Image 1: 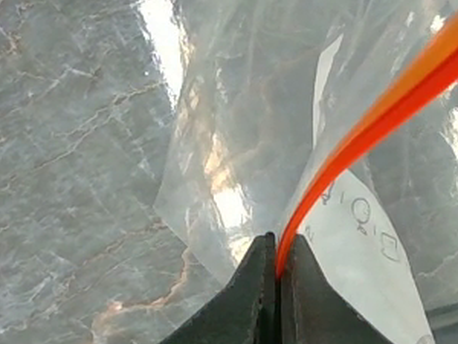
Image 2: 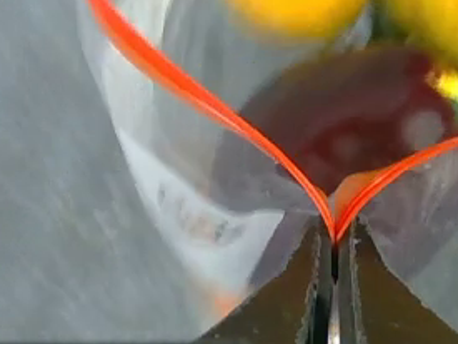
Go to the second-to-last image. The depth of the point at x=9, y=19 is 318 mm.
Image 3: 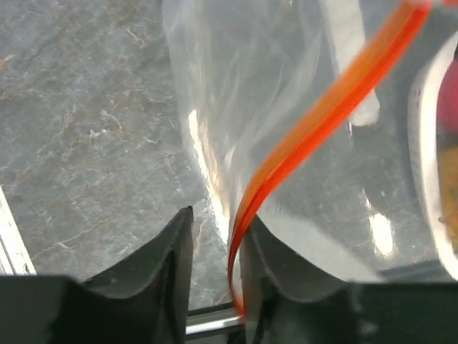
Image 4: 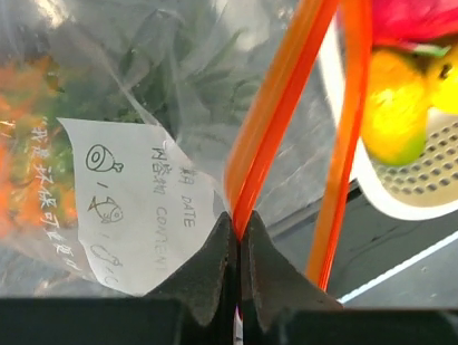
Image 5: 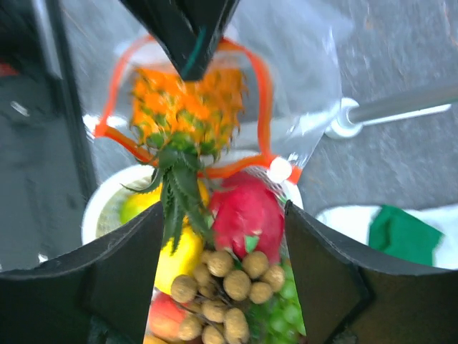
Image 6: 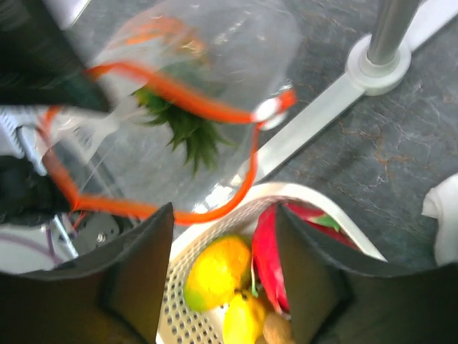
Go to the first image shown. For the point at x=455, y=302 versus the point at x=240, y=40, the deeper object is the point at x=455, y=302.
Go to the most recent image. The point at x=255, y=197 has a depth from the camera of 259 mm.
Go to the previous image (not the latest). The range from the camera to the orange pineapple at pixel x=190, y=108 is 209 mm.
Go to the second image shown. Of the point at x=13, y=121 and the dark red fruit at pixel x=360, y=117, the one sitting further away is the point at x=13, y=121.
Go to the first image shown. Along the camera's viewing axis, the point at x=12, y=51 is 323 mm out.
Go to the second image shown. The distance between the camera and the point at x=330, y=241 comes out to 128 mm.
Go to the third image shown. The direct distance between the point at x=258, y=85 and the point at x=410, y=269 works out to 262 mm.
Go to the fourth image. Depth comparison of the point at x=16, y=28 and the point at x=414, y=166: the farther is the point at x=414, y=166.
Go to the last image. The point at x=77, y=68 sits 141 mm from the camera.
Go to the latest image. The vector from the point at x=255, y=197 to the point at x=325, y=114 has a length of 124 mm.
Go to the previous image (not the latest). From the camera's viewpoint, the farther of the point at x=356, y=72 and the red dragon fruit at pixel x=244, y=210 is the point at x=356, y=72.
